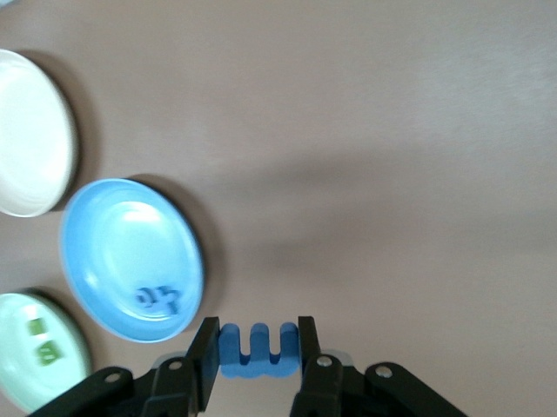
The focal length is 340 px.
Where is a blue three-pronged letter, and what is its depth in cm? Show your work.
Position in the image: (258, 349)
Edge pixels: (259, 323), (260, 376)
Size in pixels = √((260 − 259)² + (376 − 323)²) = 53 px
True size ≈ 2.2 cm
Depth = focal length × true size / size in pixels = 340 × 2.2 / 53 = 14.1 cm
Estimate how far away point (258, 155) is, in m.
0.33
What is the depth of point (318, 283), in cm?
33.4
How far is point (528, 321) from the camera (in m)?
0.28
